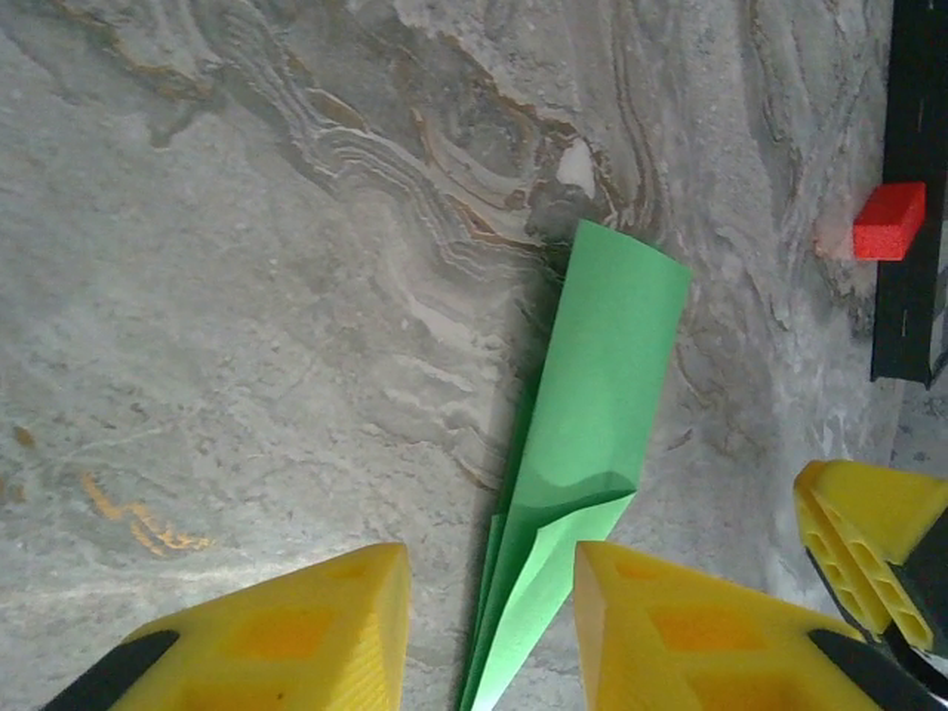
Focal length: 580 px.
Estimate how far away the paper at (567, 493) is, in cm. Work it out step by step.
Real size ~ 17.1 cm
Edges: (513, 679), (641, 243)
Size in the image = sqrt((641 - 513)**2 + (679 - 243)**2) = 454 px
Distance = focal length * real size / size in the image = 580 * 17.1 / 454 = 21.8 cm
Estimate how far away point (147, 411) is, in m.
0.12
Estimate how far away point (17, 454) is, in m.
0.11
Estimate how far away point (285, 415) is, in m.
0.14
